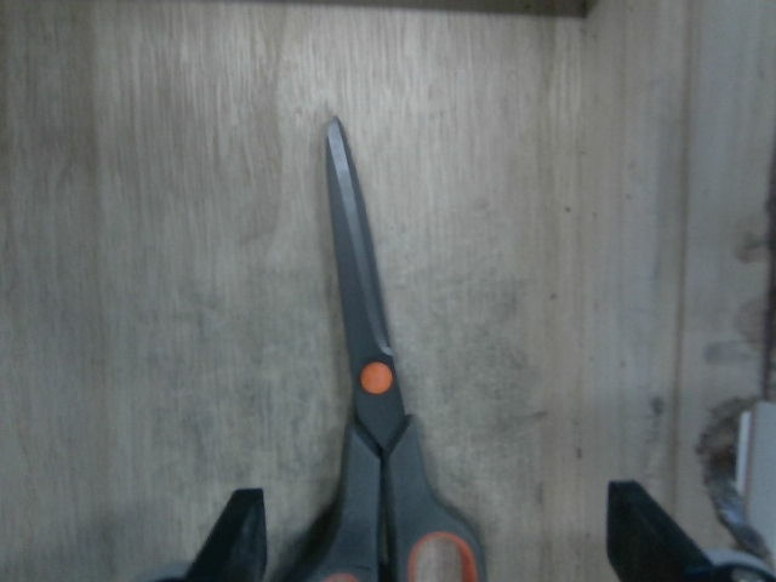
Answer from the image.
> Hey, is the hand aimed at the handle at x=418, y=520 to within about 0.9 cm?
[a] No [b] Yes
a
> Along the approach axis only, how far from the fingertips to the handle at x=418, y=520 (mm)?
23 mm
